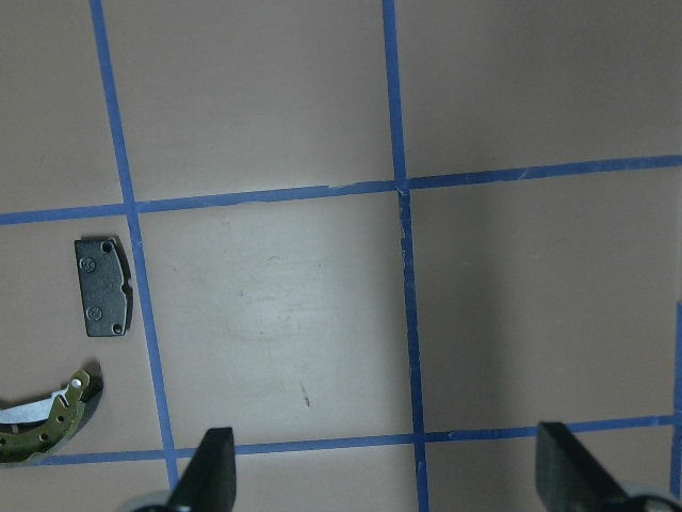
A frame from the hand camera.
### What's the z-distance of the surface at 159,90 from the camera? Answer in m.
Depth: 0.417 m.

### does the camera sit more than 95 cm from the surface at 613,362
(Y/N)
N.

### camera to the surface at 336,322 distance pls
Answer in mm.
Maybe 450 mm.

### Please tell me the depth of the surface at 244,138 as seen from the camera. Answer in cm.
Its depth is about 42.2 cm.

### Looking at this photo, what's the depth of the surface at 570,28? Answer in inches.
Close to 15.7 in.

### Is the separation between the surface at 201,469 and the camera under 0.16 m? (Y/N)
Y.

